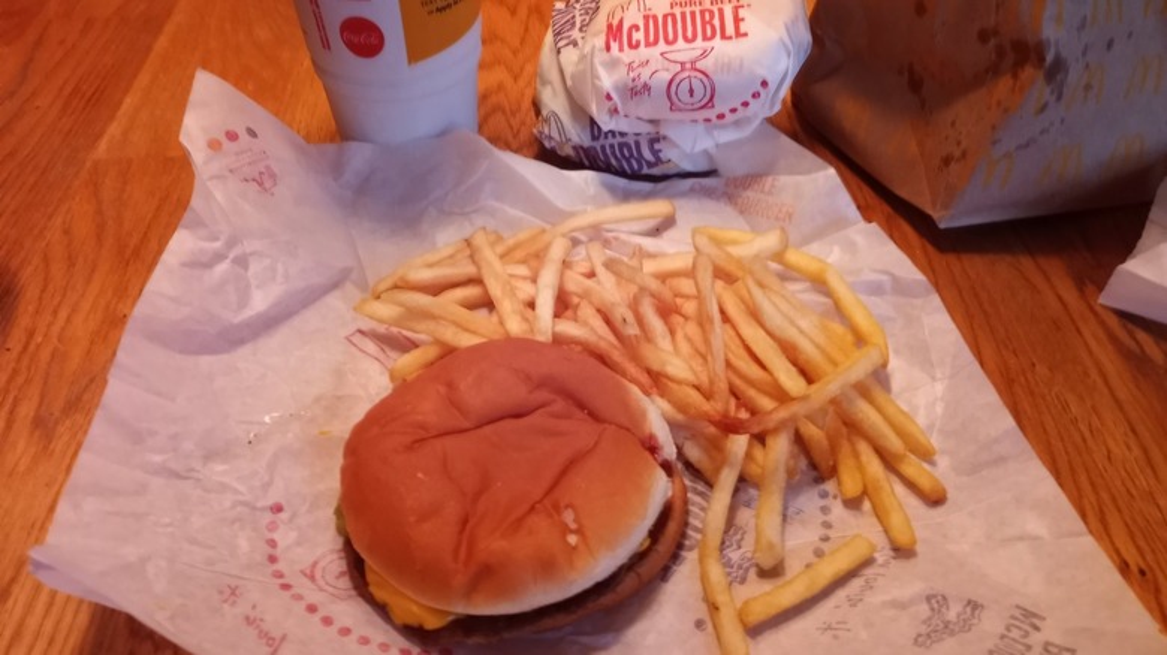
Prompt: Tell me which of the point at (864,133) and the melted cheese slice is more distant from the lens.
Response: the point at (864,133)

Prompt: Of the french fry at pixel (822,367) and the point at (12,85), which has the smaller depth?
Response: the french fry at pixel (822,367)

Prompt: need distance the melted cheese slice at pixel (404,604) to the hamburger at pixel (509,494)
Response: approx. 0.04 metres

Prompt: From where this photo was taken, how far away is the hamburger at pixel (509,494)?
Response: approx. 0.35 metres

Prompt: what is distance of the point at (243,289) to the camera
Response: approx. 0.42 metres

Prompt: How much is the distance from the french fry at pixel (822,367) to the point at (243,289)?
Response: approx. 0.20 metres

